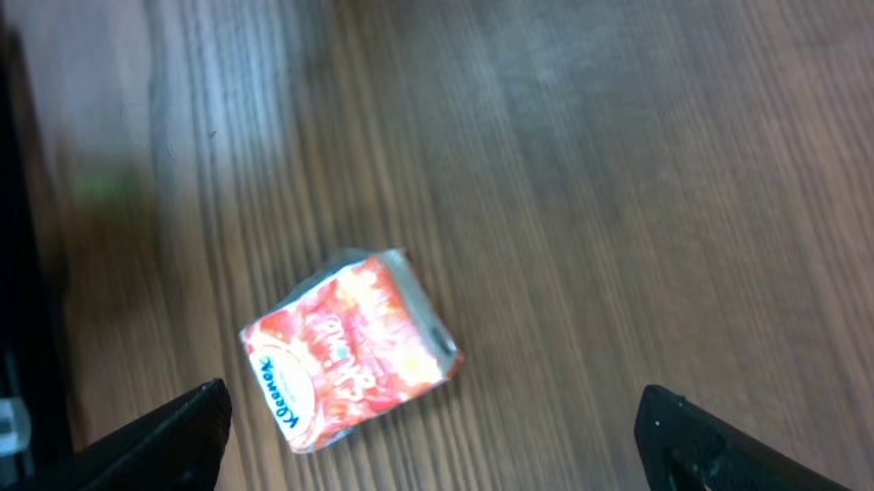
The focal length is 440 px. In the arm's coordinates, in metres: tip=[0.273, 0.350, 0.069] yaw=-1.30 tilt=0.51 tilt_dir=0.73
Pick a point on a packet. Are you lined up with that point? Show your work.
Packet: at (350, 348)
Where the gripper would land: (484, 337)
Error right in the picture: about -0.046 m
Error up in the picture: about -0.003 m
Picture right, in the arm's axes = (cos(yaw), sin(yaw)) = (cos(-1.30), sin(-1.30)) = (0.267, -0.964)
Picture up, in the arm's axes = (-sin(yaw), cos(yaw)) = (0.964, 0.267)
Move = error right * picture right + error up * picture up = -0.046 * (0.267, -0.964) + (-0.003) * (0.964, 0.267) = (-0.015, 0.044) m
Target = tip + move = (0.273, 0.350) + (-0.015, 0.044) = (0.258, 0.394) m
Length of the move = sqrt((-0.015)^2 + 0.044^2) = 0.046 m
Lined up (within 0.02 m)? 0.046 >= 0.02, so no
